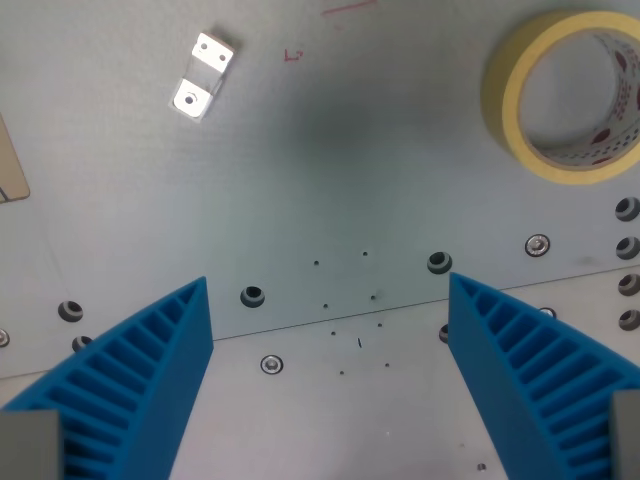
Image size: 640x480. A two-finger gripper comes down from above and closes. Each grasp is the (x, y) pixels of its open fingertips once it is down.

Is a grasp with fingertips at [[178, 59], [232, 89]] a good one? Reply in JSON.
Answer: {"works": true}

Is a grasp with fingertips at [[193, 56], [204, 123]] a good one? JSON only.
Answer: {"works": false, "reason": "finger_hits_object"}

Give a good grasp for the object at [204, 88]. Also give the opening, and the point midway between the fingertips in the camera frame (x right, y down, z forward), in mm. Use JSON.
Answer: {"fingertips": [[173, 56], [237, 93]], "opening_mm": 44, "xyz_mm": [-74, -107, 381]}

